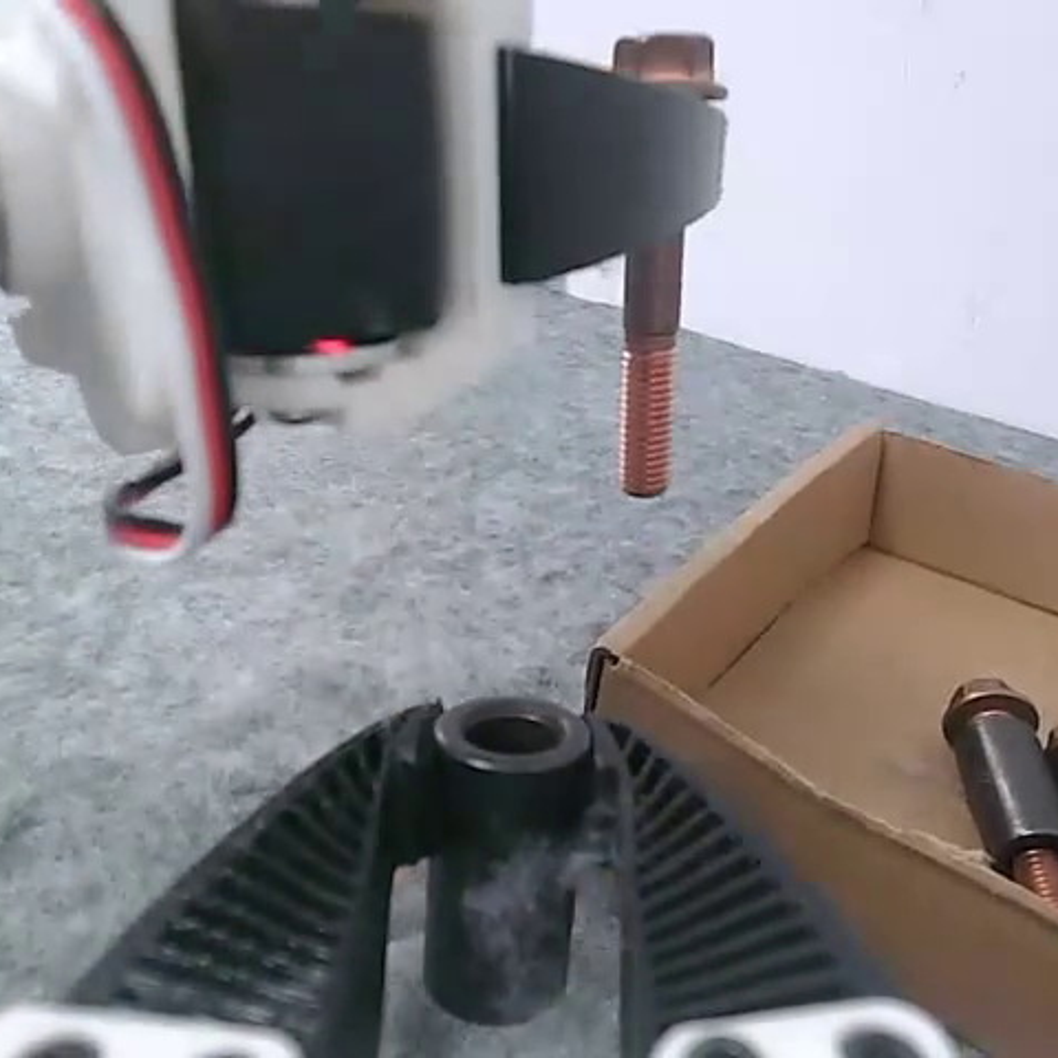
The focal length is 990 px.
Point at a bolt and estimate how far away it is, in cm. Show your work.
Location: (1021, 816)
Edge pixels: (973, 815), (1057, 787)
Size in pixels = sqrt((1057 - 973)^2 + (815 - 787)^2) = 89 px
True size: about 1.7 cm
Distance from the camera = focal length * true size / size in pixels = 990 * 1.7 / 89 = 18.9 cm
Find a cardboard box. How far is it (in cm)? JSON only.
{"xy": [909, 567], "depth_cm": 29.3}
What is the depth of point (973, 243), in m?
0.378
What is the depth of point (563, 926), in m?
0.120
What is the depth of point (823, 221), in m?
0.408
